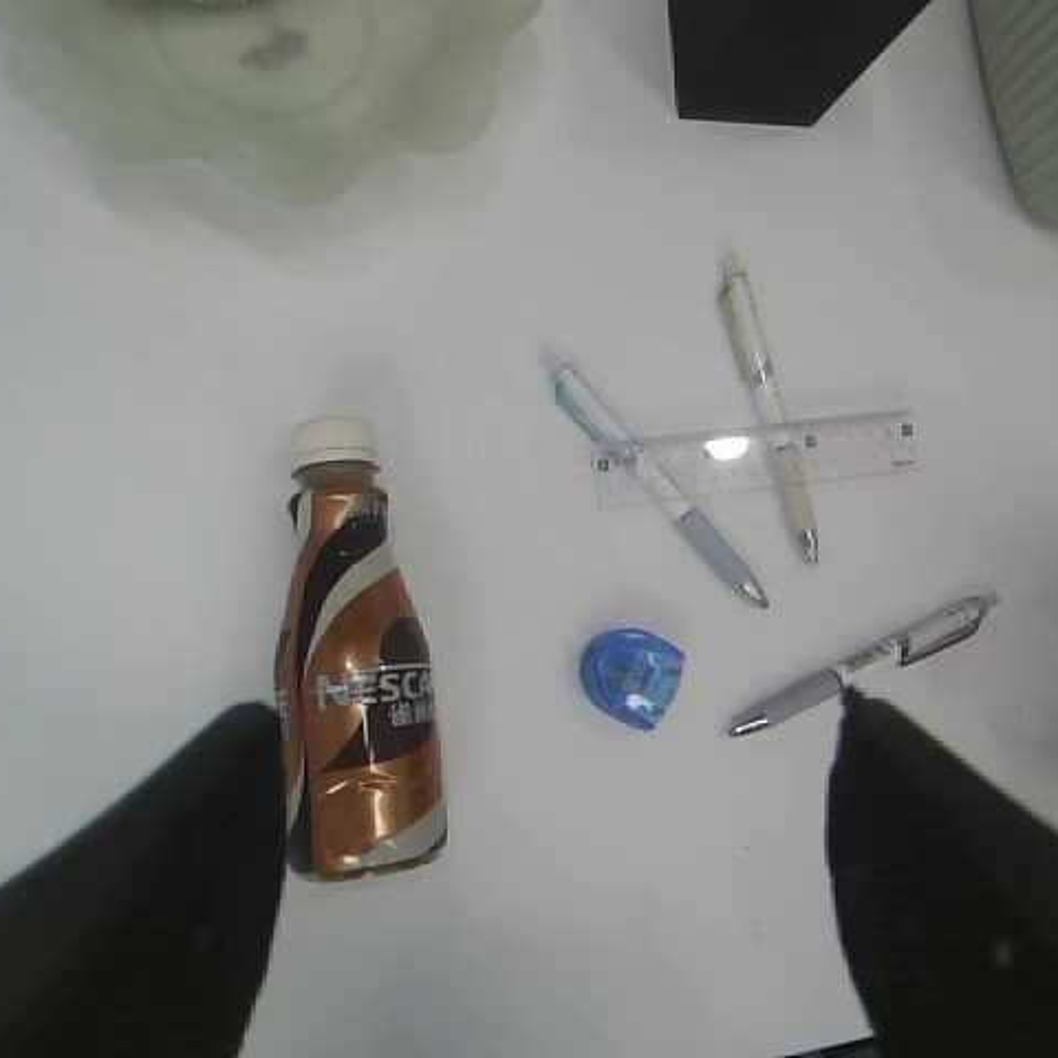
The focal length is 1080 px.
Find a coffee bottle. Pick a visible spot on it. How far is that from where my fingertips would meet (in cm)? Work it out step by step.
Where the fingertips would meet: at (560, 777), depth ≈ 12.0 cm
Coffee bottle: at (358, 664), depth ≈ 37.7 cm
Ahead = object depth - fingertip depth = 37.7 - 12.0 = 25.7 cm
Right of the fingertips ≈ -6.6 cm
Down from the fingertips ≈ 2.8 cm
Straight-line distance = √(ahead² + right² + down²) = √(25.7² + (-6.6)² + 2.8²) = 26.7 cm
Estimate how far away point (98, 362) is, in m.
0.428
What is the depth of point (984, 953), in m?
0.084
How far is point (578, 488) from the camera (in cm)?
46.8
